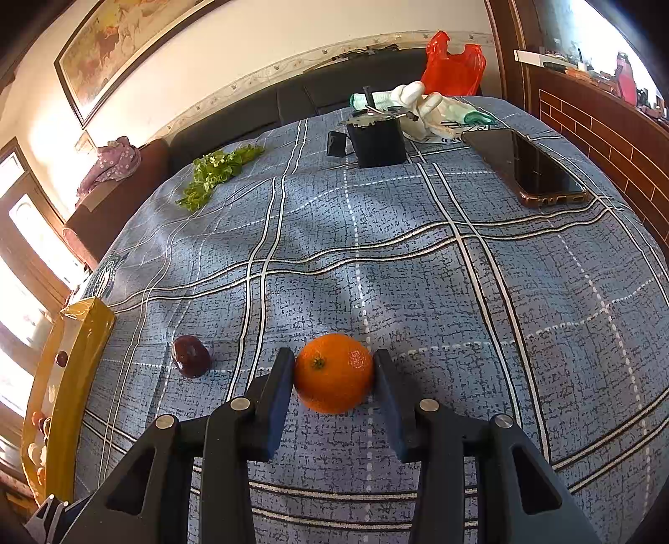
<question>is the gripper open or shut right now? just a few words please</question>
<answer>open, around the orange fruit</answer>
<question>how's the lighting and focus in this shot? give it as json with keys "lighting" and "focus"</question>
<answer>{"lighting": "indoor daylight, bright at the windows", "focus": "mostly sharp"}</answer>
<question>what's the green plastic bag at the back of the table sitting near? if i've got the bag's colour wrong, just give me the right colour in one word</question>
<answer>red</answer>
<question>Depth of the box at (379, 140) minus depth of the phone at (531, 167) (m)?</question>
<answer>0.062 metres</answer>
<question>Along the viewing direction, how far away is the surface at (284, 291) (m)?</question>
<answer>0.175 metres</answer>
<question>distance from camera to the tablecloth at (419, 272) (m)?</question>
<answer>0.149 metres</answer>
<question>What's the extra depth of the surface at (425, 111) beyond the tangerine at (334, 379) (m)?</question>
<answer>0.116 metres</answer>
